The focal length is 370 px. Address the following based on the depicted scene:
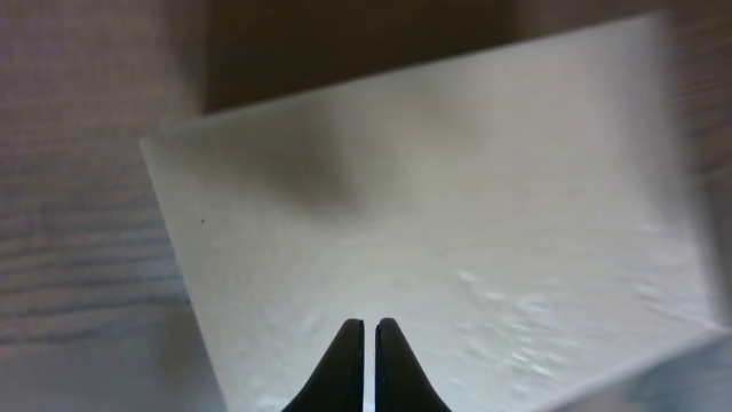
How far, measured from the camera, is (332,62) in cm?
21.7

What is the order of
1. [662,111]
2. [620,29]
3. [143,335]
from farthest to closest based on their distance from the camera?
[662,111] → [620,29] → [143,335]

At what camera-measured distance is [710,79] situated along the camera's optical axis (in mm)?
293

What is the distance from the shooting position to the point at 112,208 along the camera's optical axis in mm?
210

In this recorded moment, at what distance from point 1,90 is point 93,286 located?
0.368 feet

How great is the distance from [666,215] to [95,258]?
43.2cm

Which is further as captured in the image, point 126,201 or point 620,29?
point 620,29

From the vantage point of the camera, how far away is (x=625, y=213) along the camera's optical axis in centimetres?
30.6

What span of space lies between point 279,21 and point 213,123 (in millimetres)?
67

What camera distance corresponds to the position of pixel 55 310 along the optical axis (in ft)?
0.709

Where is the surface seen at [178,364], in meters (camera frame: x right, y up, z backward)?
(-0.126, -0.104, -0.244)

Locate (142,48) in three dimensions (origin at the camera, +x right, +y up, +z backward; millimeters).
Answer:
(-119, 83, -193)

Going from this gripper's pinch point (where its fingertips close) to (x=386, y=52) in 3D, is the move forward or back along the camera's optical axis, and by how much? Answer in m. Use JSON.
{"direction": "forward", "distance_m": 0.128}

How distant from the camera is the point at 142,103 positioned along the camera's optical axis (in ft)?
0.655

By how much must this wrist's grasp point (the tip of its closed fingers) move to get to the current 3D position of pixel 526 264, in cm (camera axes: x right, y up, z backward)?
(12.3, -1.1, -19.1)

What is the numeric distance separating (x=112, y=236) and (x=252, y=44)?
136mm

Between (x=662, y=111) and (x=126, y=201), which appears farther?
(x=662, y=111)

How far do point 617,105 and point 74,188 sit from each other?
0.364m

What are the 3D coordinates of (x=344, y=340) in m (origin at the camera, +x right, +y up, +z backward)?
(-0.005, -0.029, -0.079)

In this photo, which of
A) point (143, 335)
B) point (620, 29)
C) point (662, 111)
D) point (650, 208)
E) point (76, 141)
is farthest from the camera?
point (650, 208)

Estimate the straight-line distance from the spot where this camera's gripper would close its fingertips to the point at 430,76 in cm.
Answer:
18.2

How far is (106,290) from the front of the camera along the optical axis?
220mm

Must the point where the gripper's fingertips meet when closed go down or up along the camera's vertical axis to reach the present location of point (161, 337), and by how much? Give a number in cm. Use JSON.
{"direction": "down", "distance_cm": 5.0}

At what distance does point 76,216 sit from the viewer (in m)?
0.206

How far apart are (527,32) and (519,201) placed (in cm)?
11.4

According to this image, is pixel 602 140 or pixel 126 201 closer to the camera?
pixel 126 201

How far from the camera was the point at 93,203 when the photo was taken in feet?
0.678
